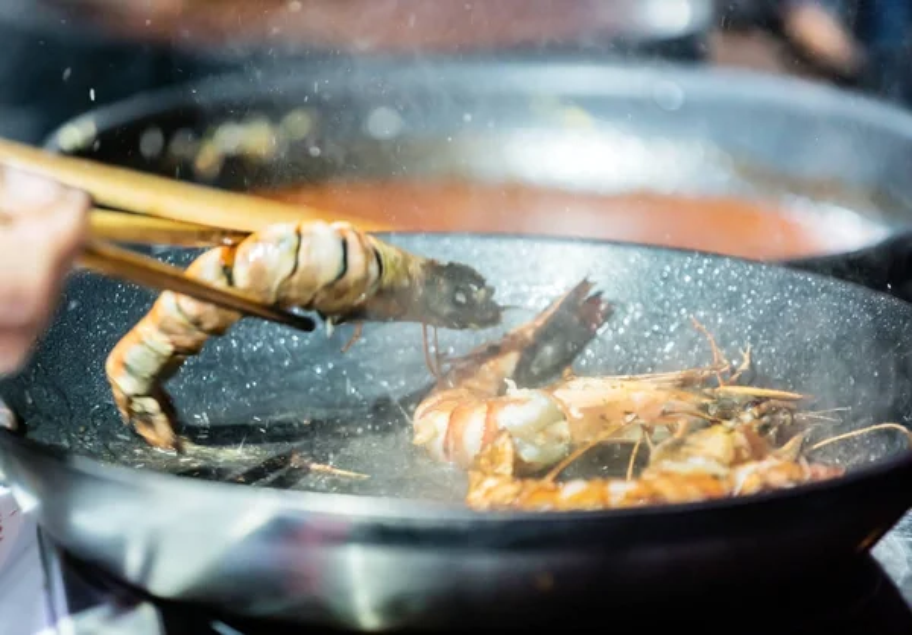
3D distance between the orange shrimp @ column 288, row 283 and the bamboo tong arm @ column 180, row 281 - 6 centimetres
